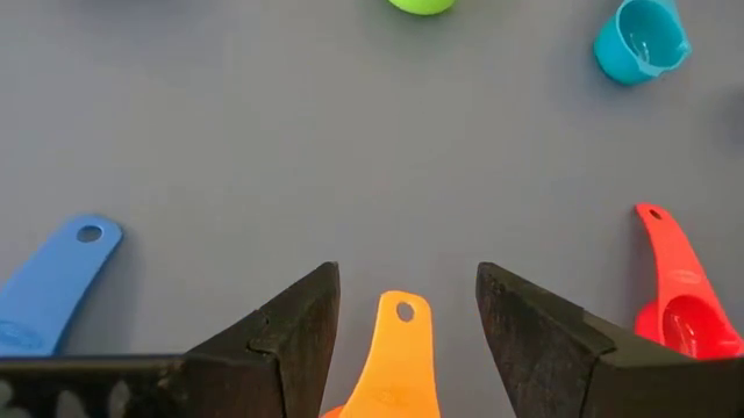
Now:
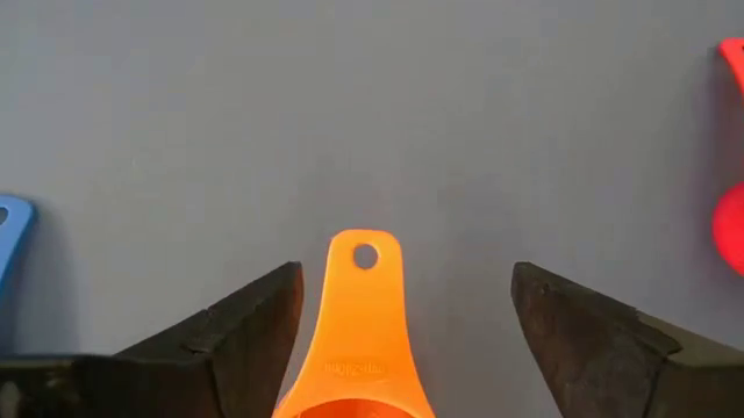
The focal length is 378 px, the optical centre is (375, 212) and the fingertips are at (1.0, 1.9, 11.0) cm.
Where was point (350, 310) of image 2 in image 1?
[393, 352]
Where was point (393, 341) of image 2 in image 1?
[422, 378]
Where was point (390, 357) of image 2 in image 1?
[419, 389]
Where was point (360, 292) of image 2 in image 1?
[401, 338]
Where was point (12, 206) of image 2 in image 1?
[105, 227]
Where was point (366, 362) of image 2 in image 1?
[402, 392]
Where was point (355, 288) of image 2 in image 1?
[397, 335]
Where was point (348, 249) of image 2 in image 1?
[393, 304]
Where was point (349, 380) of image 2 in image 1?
[388, 405]
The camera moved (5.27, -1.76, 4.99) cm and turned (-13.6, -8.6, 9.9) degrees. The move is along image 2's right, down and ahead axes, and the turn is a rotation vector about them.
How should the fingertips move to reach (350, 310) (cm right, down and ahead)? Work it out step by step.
In image 1: (393, 352)
Lens distortion: small
Corrected for the turn = (393, 352) rotated by (13.6, 8.6, -9.9) degrees = (464, 249)
Shift in x = 464 − 350 = 114 px
Pixels from centre = 464 − 375 = 89 px
Depth = (focal length × move right − pixels from centre × move ahead) ÷ shift = (378 × 5.27 − 89 × 4.99) ÷ 114 = (1992.06 − 444.11) ÷ 114 = 1547.95 ÷ 114 = 13.6 cm
Right of the camera = (x − centre x) × depth ÷ focal length = (350 − 375) × 13.6 ÷ 378 = -0.9 cm
Down from the camera = (y − centre y) × depth ÷ focal length = (310 − 212) × 13.6 ÷ 378 = 3.5 cm
Offset = (right, down, depth) − fingertips = (-0.9, 3.5, 13.6) − (1.0, 1.9, 11.0) = (-1.9, 1.6, 2.6) cm
Would closing now pinch that exact spot? no
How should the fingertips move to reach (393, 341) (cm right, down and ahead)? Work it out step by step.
In image 1: (422, 378)
Lens distortion: small
Corrected for the turn = (422, 378) rotated by (13.6, 8.6, -9.9) degrees = (495, 269)
Shift in x = 495 − 393 = 102 px
Pixels from centre = 495 − 375 = 120 px
Depth = (focal length × move right − pixels from centre × move ahead) ÷ shift = (378 × 5.27 − 120 × 4.99) ÷ 102 = (1992.06 − 598.8) ÷ 102 = 1393.26 ÷ 102 = 13.7 cm
Right of the camera = (x − centre x) × depth ÷ focal length = (393 − 375) × 13.7 ÷ 378 = 0.7 cm
Down from the camera = (y − centre y) × depth ÷ focal length = (341 − 212) × 13.7 ÷ 378 = 4.7 cm
Offset = (right, down, depth) − fingertips = (0.7, 4.7, 13.7) − (1.0, 1.9, 11.0) = (-0.3, 2.8, 2.7) cm
Would closing now pinch that exact spot? no
